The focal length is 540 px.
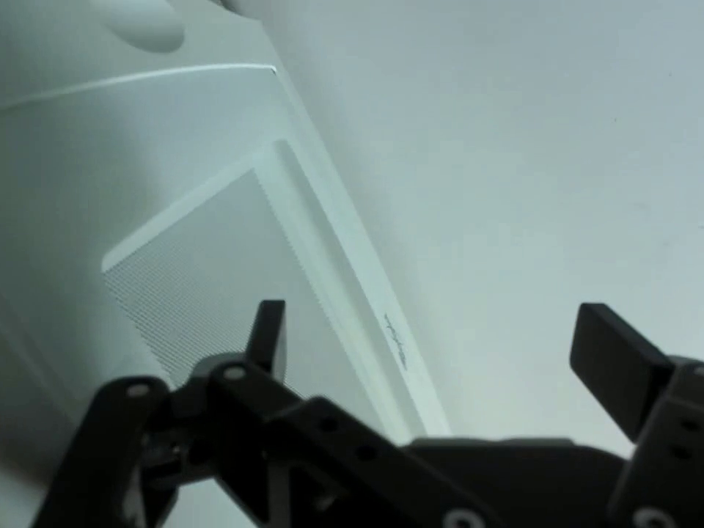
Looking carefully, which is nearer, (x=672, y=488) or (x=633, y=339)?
(x=672, y=488)

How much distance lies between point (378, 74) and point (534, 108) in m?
0.100

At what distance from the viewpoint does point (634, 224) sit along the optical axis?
357 millimetres

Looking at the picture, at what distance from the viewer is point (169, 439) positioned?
0.108 metres

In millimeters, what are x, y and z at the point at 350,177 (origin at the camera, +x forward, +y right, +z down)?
(378, -2, -61)

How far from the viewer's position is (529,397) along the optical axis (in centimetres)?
41.8

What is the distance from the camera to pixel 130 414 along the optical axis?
0.098 meters

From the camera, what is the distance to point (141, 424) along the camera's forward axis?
0.315 feet

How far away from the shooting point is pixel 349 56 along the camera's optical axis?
34.7cm

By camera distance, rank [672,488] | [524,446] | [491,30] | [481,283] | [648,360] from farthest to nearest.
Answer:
[481,283], [491,30], [648,360], [524,446], [672,488]

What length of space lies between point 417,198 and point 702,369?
0.873 ft

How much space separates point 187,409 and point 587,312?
0.111m

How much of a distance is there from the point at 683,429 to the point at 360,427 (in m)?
0.054

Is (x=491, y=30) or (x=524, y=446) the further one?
(x=491, y=30)

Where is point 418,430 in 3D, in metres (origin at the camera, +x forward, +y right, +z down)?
(0.412, 0.050, 0.127)

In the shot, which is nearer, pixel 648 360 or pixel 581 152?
pixel 648 360

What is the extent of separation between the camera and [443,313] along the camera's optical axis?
1.336 ft

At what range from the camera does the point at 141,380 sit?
108 mm

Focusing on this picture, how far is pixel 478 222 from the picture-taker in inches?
14.78

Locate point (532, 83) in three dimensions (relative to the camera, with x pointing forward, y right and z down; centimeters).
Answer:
(33.5, 10.9, -11.0)

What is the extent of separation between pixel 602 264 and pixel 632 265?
0.018m

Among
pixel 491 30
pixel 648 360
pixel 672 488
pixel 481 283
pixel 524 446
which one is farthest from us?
pixel 481 283

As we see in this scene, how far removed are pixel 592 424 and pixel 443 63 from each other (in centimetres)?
28.8
